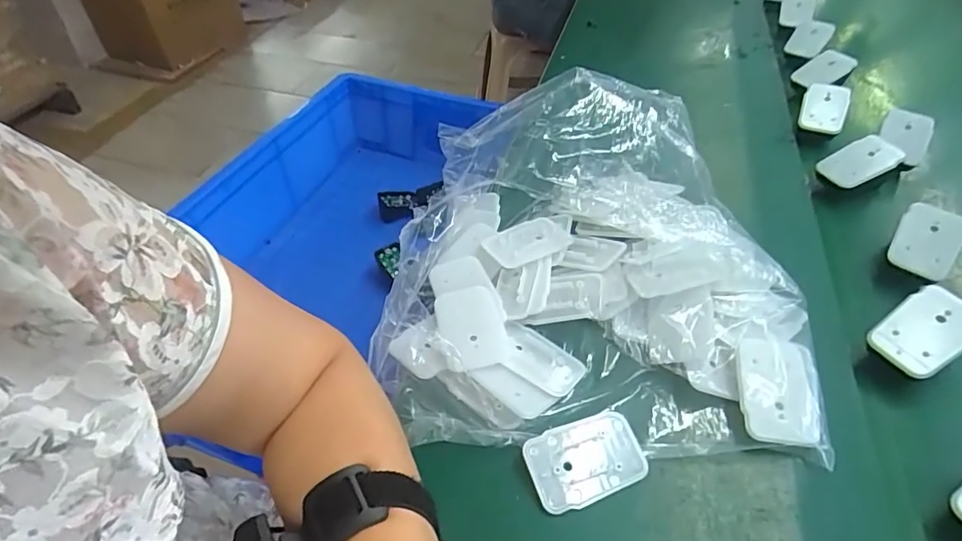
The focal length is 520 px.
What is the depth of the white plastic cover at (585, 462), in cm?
31.7
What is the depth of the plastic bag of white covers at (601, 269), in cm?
39.2
